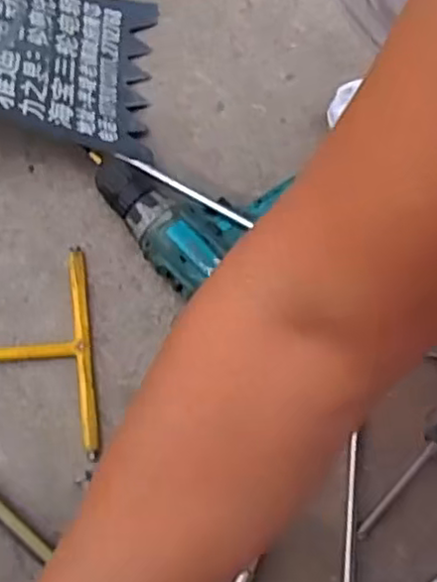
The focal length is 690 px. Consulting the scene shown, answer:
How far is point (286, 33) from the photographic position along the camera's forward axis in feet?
2.325

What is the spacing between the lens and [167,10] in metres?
0.702

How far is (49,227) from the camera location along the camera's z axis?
1.973ft

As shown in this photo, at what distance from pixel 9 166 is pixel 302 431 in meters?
0.443

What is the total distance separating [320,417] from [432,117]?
127mm

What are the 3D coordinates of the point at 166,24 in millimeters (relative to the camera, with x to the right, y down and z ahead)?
(-55, -271, 697)

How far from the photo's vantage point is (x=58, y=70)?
60.3 centimetres

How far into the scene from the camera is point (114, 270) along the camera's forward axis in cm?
59.7

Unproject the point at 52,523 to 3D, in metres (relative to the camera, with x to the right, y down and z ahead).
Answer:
(-0.129, 0.180, 0.516)

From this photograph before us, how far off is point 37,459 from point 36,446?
0.011 metres

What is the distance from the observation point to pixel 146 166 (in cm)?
60.0

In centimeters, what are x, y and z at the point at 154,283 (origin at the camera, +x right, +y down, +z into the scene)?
(-5.7, -0.7, 59.9)

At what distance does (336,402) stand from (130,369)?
0.318m

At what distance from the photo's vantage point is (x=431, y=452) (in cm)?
56.6

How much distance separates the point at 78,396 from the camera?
0.552m

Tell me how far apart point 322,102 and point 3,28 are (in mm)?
307

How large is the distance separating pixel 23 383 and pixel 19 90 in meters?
0.249

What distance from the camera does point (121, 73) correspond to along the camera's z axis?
0.657 meters
